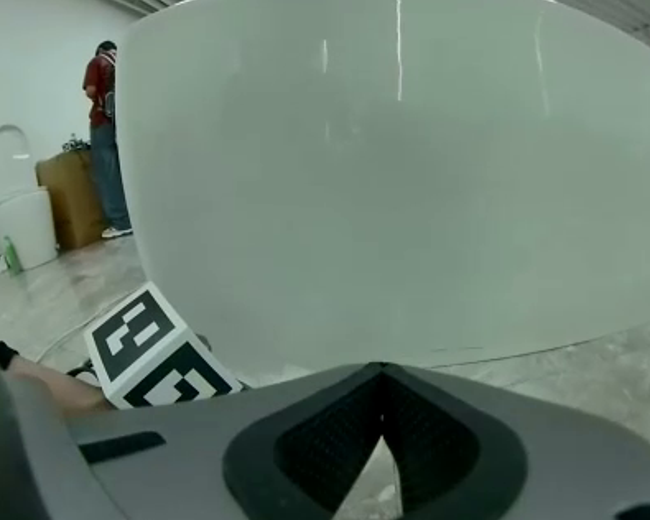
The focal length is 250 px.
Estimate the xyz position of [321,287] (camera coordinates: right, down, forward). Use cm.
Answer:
(-0.5, 3.7, 34.1)

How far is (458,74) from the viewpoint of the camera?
0.207 m

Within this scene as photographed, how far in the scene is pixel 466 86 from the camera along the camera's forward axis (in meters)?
0.210

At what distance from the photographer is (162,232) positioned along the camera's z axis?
1.158ft

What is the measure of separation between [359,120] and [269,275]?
0.229 metres

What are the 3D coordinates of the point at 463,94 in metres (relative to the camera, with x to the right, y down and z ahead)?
(0.147, -0.188, 0.214)

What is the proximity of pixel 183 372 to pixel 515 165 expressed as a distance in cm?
38.3

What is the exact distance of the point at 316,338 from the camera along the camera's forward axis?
379 mm

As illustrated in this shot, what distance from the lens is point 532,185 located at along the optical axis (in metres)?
0.235

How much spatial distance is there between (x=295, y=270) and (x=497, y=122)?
1.037ft

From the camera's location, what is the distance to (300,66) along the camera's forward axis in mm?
236

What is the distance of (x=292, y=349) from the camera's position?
0.397 m

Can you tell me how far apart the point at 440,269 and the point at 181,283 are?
1.267ft

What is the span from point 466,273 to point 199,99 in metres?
0.413

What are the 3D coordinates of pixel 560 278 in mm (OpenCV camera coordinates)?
(355, 35, 274)

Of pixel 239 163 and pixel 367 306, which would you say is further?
pixel 367 306

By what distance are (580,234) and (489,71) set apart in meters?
0.268

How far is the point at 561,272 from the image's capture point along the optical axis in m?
0.269

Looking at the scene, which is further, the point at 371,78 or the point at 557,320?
the point at 557,320

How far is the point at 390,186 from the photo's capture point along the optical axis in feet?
0.894

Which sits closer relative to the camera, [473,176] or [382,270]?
[473,176]
